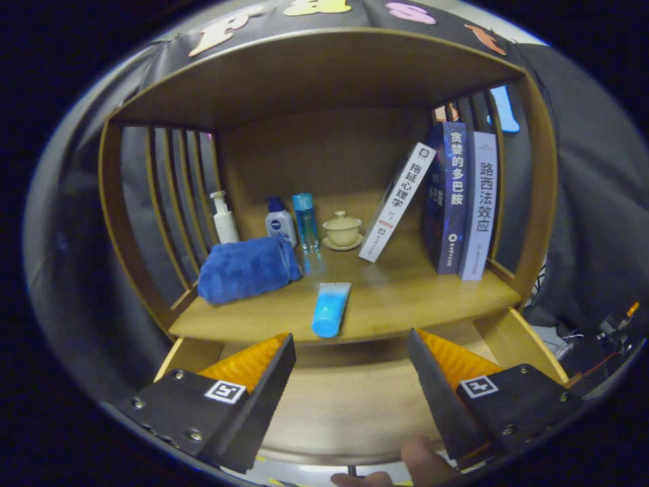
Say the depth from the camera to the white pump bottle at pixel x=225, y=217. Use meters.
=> 0.45 meters
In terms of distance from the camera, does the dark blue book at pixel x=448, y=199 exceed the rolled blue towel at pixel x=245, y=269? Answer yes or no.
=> no
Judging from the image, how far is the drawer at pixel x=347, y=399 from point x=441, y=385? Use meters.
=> 0.25 meters
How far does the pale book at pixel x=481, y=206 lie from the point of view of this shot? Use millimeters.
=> 240 millimeters
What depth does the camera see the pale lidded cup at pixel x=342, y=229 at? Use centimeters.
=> 44 centimeters
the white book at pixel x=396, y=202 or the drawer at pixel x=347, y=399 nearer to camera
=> the drawer
